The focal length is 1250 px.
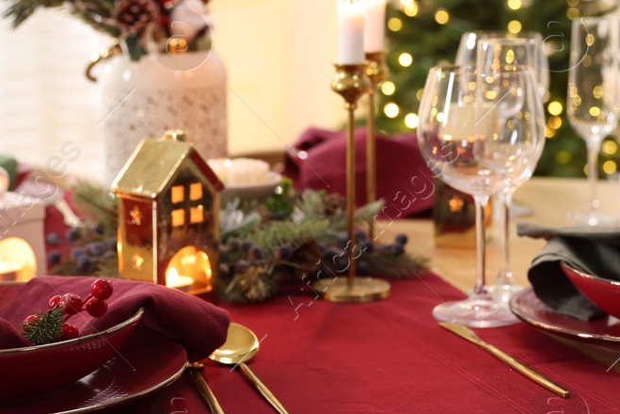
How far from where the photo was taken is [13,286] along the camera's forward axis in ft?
3.85

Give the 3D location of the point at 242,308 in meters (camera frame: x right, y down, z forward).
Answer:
(-0.07, 0.11, 1.38)

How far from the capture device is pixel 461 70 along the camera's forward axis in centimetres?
124

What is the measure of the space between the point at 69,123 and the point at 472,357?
3185mm

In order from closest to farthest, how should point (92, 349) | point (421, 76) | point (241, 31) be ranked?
point (92, 349), point (421, 76), point (241, 31)

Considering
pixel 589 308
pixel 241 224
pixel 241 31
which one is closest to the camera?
pixel 589 308

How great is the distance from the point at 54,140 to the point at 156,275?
2932 millimetres

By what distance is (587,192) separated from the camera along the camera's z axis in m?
1.98

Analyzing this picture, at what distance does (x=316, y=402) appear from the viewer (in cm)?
105

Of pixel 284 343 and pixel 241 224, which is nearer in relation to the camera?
pixel 284 343

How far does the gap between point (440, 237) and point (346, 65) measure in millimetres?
353

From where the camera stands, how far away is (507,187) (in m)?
1.29

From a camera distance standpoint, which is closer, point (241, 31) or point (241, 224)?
point (241, 224)

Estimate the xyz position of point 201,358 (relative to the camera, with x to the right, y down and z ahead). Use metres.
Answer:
(-0.10, 0.13, 1.11)

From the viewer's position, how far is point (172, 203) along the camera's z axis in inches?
51.4

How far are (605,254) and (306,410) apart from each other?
1.30ft

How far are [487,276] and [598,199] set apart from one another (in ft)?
1.57

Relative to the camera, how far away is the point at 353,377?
112 cm

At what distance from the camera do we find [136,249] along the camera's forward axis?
133 cm

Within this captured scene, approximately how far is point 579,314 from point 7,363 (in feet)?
1.84

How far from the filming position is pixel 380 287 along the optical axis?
4.63 ft

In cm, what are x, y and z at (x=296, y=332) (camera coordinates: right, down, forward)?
(-1, 13, 127)

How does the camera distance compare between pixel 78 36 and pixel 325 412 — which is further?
pixel 78 36
